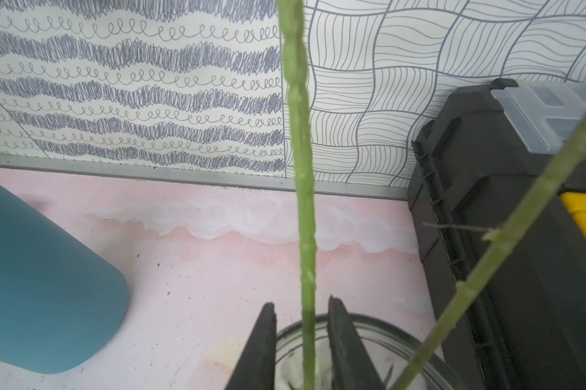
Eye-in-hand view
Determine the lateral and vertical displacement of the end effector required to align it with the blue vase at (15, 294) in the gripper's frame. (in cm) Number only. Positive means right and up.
(-20.1, -7.8)
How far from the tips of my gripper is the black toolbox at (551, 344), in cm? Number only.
16.7
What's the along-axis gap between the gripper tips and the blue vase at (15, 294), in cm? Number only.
6.8
